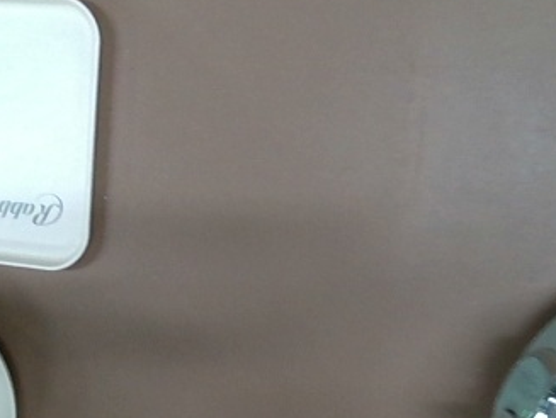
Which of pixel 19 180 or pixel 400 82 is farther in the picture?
pixel 19 180

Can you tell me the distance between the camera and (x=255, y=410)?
20.90 inches

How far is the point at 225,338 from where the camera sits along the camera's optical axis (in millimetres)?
532

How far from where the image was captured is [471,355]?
1.650ft

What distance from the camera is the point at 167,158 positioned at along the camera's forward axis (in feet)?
1.747

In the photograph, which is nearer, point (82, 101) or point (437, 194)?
point (437, 194)

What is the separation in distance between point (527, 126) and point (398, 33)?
11.6 centimetres

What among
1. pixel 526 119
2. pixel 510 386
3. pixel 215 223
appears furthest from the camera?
pixel 215 223

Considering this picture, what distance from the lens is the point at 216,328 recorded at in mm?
533

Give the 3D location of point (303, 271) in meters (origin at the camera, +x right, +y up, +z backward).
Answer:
(0.020, -0.050, -0.520)

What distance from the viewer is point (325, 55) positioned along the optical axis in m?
0.510

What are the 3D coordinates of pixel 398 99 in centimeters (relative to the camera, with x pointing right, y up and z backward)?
(8.9, 8.0, -50.3)

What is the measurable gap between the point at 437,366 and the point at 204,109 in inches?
10.67

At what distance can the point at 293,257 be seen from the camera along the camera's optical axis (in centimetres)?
52.1

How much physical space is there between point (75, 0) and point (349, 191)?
0.854 ft

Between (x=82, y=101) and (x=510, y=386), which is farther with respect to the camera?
(x=82, y=101)

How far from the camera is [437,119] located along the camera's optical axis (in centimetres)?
49.9

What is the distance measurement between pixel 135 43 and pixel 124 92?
3.9cm

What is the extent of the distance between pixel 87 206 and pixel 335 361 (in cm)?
23.9

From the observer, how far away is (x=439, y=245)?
503 millimetres

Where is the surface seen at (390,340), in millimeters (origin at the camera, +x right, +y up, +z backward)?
(88, -104, -512)

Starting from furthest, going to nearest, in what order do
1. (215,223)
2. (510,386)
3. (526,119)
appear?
(215,223) > (526,119) > (510,386)

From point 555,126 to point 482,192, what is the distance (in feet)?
0.224
